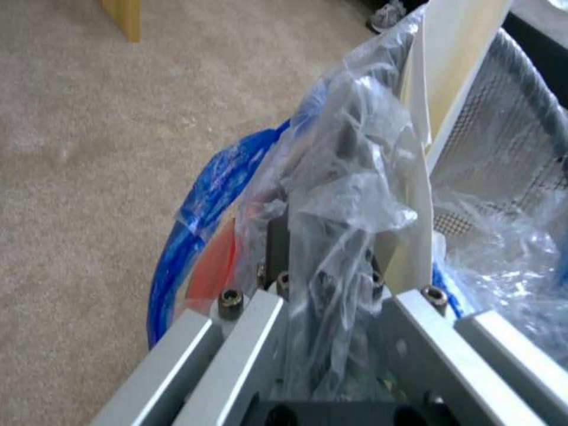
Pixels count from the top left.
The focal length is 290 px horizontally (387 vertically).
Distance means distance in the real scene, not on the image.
The straight-line distance between point (x=163, y=386) and point (x=271, y=46) is 1094 mm.
The straight-line distance between point (x=113, y=313) and point (x=178, y=92) is 451 mm.
The straight-line distance between point (x=112, y=139) and point (x=182, y=101) is 188 mm.
